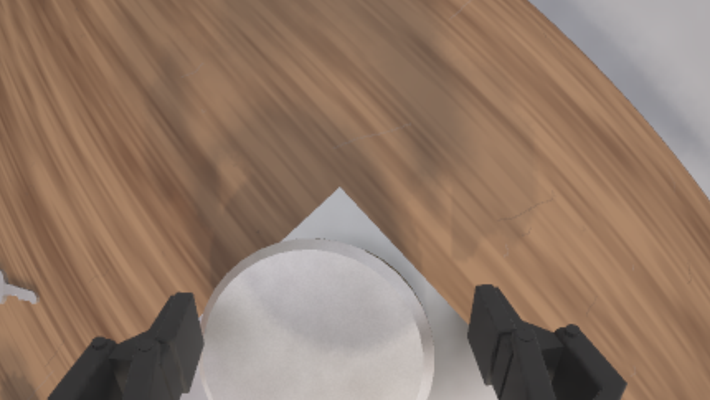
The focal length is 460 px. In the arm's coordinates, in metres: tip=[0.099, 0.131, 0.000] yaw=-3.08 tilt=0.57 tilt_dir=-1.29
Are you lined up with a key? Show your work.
Key: pixel (0, 288)
Going straight down, the gripper lands at: (336, 318)
Gap right in the picture ~ -0.191 m
Gap up in the picture ~ 0.003 m
Picture right, in the arm's axes = (cos(yaw), sin(yaw)) = (cos(-3.08), sin(-3.08)) = (-0.998, -0.062)
Picture up, in the arm's axes = (-sin(yaw), cos(yaw)) = (0.062, -0.998)
Move = gap right * picture right + gap up * picture up = -0.191 * (-0.998, -0.062) + 0.003 * (0.062, -0.998) = (0.191, 0.009) m
Target = tip + move = (0.099, 0.131) + (0.191, 0.009) = (0.290, 0.140) m
Length of the move = sqrt(0.191**2 + 0.009**2) = 0.191 m
Lined up (within 0.02 m)? 0.191 >= 0.02, so no
